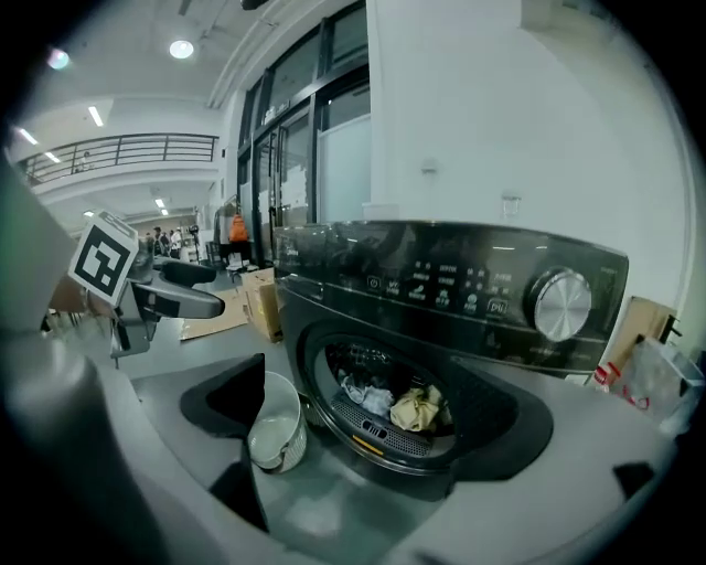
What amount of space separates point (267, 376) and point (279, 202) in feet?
7.201

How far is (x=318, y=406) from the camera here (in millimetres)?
444

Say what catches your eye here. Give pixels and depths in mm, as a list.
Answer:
- clothes (418, 409): 375 mm

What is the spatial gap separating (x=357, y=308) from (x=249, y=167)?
3.754 meters

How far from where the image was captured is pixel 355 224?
215 millimetres

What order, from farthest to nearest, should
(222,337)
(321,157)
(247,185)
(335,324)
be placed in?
(247,185) → (321,157) → (222,337) → (335,324)

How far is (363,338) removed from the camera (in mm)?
245

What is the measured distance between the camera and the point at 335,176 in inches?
59.89

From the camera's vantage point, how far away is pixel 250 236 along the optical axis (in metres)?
2.803

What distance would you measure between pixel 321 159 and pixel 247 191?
6.441 ft

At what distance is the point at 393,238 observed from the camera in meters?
0.186

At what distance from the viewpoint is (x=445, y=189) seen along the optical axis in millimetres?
774

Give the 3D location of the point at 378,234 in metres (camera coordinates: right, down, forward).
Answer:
(0.031, -0.056, 0.197)

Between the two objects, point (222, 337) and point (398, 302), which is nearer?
point (398, 302)

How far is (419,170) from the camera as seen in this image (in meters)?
0.816

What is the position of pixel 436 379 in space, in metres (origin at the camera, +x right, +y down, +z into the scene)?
(0.108, 0.128, 0.186)

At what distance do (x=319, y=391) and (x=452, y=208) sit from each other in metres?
1.014
